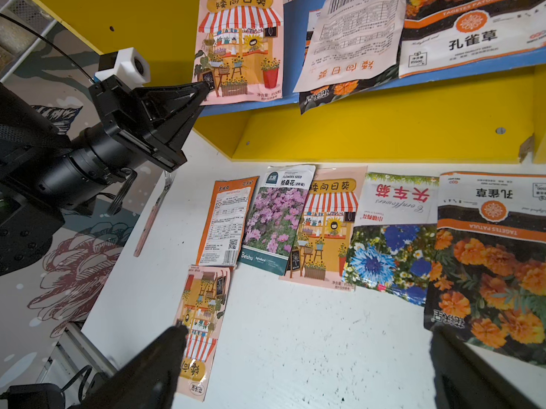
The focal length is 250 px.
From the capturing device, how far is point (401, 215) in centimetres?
30.1

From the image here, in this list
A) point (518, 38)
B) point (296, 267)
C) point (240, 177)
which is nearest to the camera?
point (518, 38)

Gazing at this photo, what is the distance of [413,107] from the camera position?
0.341 meters

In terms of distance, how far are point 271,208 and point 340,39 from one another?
252mm

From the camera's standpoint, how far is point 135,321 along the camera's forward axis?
529 mm

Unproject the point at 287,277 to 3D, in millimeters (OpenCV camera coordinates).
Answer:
(23, 97, 364)

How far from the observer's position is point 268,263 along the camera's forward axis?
0.388 meters

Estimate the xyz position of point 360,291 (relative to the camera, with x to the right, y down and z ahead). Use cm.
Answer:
(10.9, 9.9, 30.0)

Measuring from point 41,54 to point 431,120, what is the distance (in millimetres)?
777

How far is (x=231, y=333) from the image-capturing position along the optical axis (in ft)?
1.272

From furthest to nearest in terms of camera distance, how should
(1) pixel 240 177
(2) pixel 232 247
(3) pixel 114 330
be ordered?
(3) pixel 114 330, (1) pixel 240 177, (2) pixel 232 247

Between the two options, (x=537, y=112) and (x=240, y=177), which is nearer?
(x=537, y=112)

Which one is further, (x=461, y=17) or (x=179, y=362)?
(x=461, y=17)

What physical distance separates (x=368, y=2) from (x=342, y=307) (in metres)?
0.341

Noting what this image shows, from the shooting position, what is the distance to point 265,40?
30.7cm

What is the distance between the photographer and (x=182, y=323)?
1.479ft

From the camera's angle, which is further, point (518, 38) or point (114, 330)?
point (114, 330)

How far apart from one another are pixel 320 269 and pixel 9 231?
12.61 inches

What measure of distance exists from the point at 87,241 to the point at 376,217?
2.275 feet

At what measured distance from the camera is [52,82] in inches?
23.79

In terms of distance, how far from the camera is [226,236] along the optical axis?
0.472 meters

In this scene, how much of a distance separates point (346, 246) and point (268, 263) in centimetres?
12.4

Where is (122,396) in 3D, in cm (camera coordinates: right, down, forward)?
(-4.0, 4.8, 7.4)
